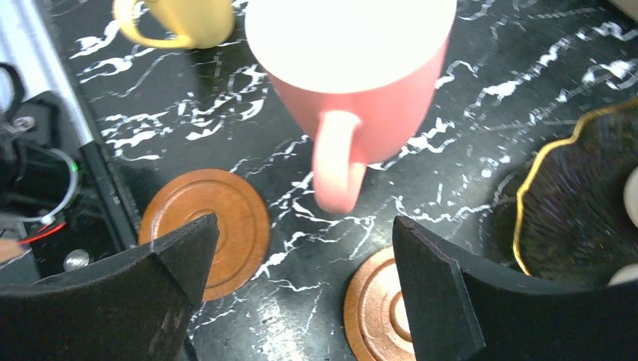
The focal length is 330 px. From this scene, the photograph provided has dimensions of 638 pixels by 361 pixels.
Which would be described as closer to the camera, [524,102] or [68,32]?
[524,102]

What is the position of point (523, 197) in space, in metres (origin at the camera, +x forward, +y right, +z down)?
(0.236, 0.149, 0.010)

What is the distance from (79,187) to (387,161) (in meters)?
0.278

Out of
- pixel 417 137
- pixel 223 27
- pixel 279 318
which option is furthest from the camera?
pixel 223 27

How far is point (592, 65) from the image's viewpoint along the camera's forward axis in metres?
0.300

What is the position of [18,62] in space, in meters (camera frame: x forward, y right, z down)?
(0.339, -0.316, -0.127)

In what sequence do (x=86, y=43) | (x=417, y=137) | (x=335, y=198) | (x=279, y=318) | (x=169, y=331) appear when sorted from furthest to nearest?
(x=86, y=43)
(x=417, y=137)
(x=279, y=318)
(x=335, y=198)
(x=169, y=331)

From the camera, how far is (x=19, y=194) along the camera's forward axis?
23.8 cm

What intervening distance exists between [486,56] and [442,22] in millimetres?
233

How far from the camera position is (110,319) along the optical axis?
73mm

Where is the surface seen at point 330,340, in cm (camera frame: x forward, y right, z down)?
(25.4, 0.9, 12.2)

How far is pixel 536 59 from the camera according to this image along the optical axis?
306 millimetres

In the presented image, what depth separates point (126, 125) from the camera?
0.312 m

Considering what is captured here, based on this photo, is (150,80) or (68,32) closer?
(150,80)

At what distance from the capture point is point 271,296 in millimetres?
265

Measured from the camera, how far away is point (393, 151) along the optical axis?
16.1 cm

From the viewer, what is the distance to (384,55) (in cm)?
11.7

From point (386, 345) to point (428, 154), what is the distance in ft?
0.527

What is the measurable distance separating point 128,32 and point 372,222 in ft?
0.789

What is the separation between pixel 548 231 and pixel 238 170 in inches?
10.32

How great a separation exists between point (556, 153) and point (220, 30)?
310 mm

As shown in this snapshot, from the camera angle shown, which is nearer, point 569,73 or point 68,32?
point 569,73

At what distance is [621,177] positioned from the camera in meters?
0.269
